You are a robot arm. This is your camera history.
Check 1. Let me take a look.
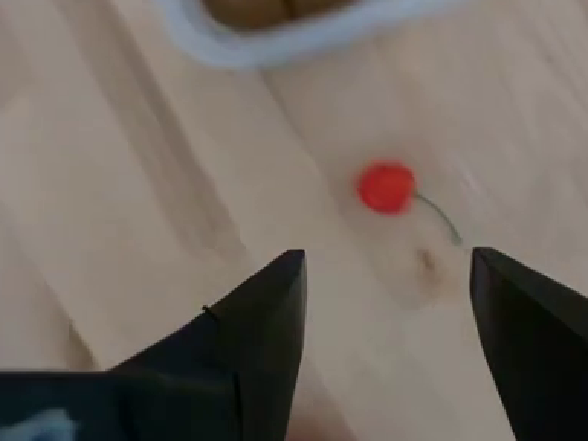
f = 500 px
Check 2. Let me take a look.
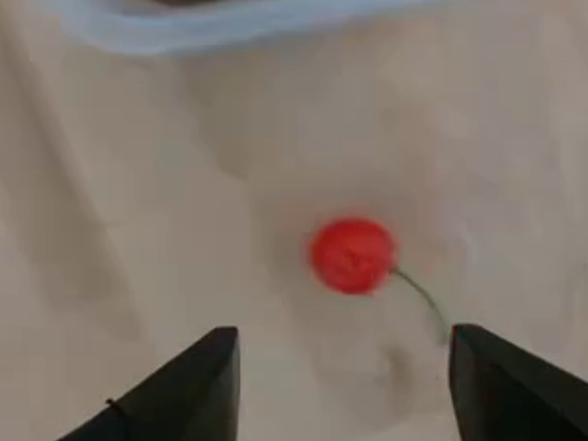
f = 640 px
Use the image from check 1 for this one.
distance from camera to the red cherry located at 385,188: 22.0 cm
